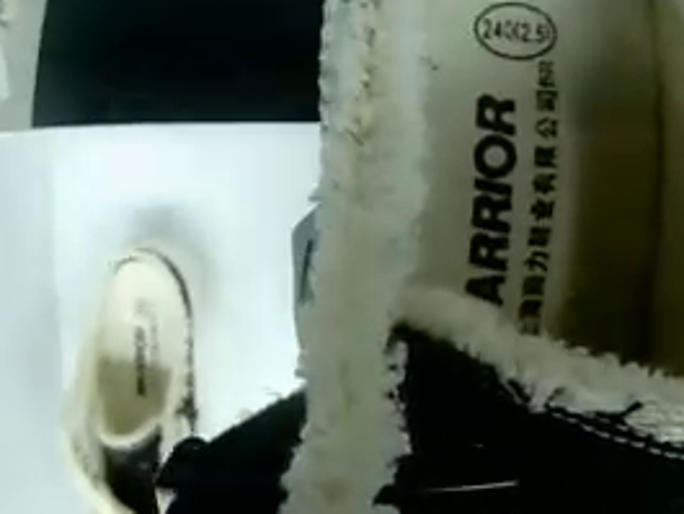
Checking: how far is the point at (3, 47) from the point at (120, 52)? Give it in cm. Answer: 97.6cm
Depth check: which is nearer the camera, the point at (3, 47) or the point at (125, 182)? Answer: the point at (125, 182)
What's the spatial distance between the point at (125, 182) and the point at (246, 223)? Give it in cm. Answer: 8.8cm
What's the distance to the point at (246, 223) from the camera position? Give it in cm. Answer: 34.6cm
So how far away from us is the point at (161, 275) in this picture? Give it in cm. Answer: 32.0cm
